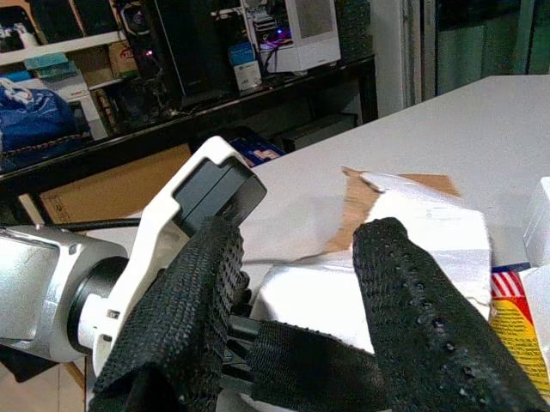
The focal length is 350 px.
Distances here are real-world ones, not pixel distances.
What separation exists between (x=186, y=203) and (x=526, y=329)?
0.538ft

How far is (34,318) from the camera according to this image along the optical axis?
15.7 cm

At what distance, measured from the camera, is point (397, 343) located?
7.1cm

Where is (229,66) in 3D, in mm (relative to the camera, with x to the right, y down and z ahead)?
(-146, -438, 1124)

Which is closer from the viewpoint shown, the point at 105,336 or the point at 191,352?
the point at 191,352

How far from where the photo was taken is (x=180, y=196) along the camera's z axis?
15.3 cm

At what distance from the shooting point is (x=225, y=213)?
0.512 ft

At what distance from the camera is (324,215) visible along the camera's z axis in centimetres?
31.9

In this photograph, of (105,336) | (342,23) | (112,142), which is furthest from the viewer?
(342,23)

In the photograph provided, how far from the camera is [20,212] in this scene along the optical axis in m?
0.959

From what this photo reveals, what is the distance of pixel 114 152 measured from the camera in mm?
982

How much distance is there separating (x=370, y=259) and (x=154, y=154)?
1047 mm

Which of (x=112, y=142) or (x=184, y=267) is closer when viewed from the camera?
(x=184, y=267)

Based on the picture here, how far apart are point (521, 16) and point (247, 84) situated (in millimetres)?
941

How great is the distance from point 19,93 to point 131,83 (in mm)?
384

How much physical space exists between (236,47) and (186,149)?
38.5cm

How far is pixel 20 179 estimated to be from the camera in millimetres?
899

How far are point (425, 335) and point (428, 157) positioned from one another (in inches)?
14.35

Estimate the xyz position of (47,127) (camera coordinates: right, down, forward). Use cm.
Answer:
(-76.8, -25.2, 117.6)

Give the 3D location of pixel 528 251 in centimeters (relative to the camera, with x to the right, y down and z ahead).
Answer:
(15.8, 3.1, 21.5)

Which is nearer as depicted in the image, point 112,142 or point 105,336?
point 105,336

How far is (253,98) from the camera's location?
44.04 inches

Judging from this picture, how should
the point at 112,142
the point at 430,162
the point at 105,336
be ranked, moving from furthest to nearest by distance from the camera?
the point at 112,142, the point at 430,162, the point at 105,336
